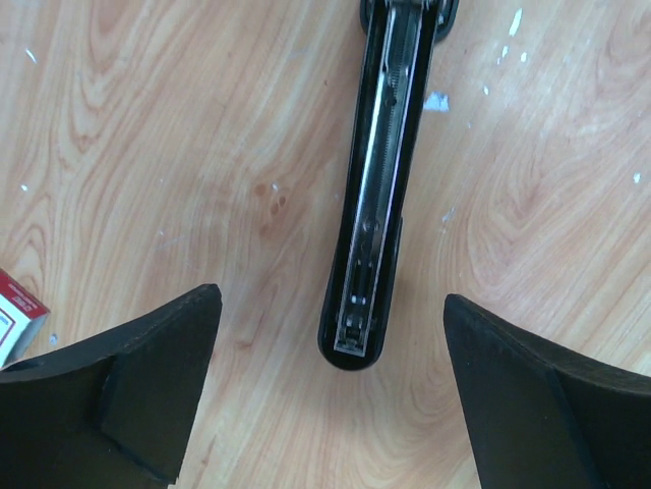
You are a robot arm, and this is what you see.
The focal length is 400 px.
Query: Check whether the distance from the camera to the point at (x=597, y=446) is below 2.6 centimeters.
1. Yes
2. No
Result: 2
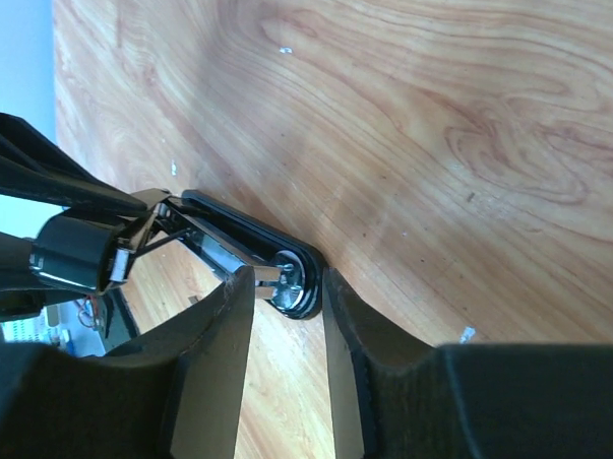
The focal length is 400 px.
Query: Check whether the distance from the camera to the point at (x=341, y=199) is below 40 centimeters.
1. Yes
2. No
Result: 1
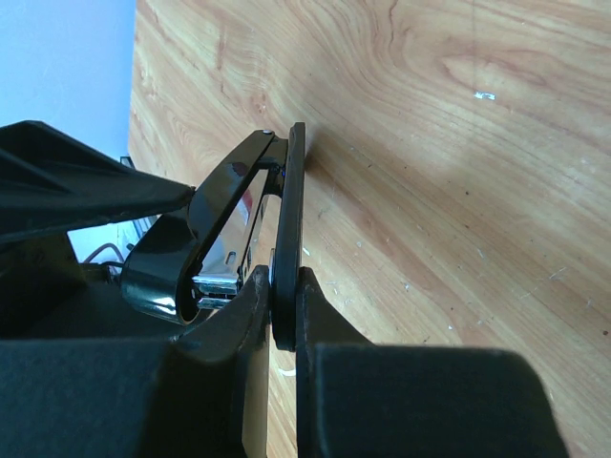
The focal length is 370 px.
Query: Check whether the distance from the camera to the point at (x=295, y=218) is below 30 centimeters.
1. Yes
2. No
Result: 1
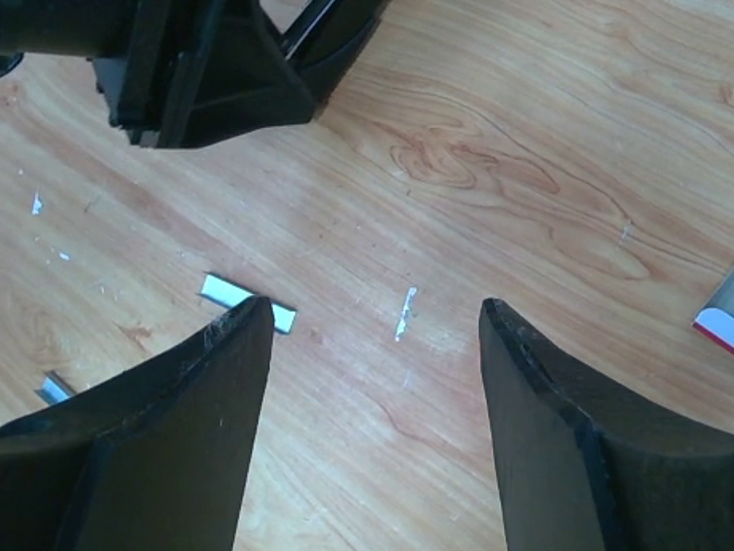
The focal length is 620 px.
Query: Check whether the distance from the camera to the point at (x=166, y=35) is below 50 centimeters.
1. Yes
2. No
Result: 1
